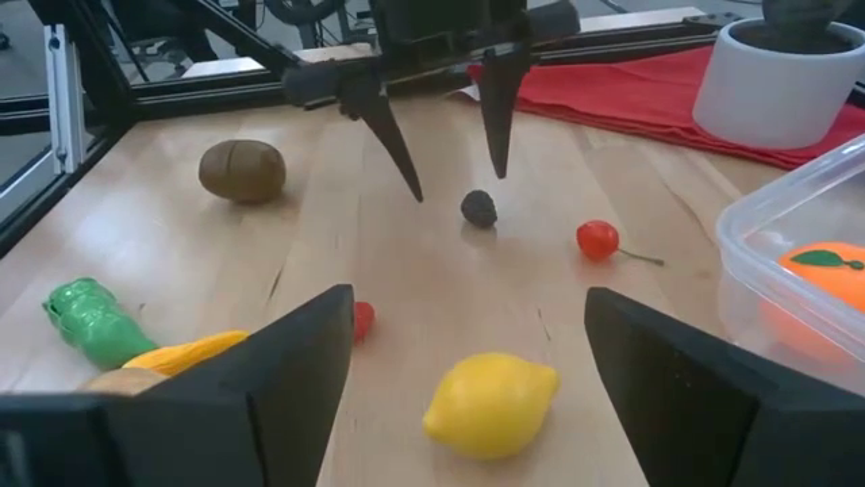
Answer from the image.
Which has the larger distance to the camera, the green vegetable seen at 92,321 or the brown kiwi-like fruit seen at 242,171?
The brown kiwi-like fruit
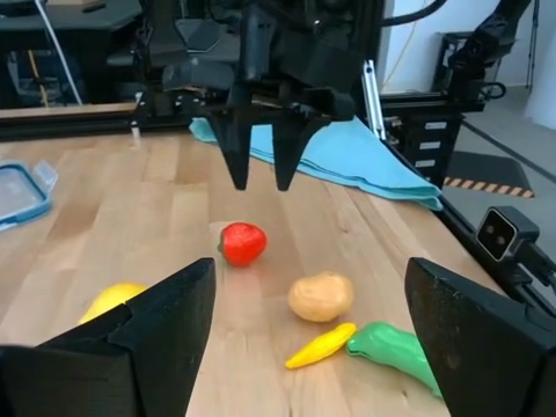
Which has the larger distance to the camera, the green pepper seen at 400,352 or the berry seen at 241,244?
The berry
